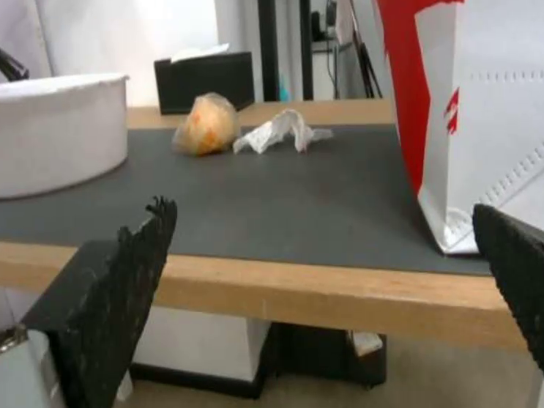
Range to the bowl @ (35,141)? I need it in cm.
42.6
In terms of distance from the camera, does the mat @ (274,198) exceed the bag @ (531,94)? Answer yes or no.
Yes.
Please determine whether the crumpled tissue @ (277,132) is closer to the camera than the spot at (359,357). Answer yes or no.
Yes.
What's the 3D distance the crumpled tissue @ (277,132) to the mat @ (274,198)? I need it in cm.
16.0
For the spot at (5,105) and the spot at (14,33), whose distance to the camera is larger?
spot at (14,33)
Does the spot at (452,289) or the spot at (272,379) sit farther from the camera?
spot at (272,379)
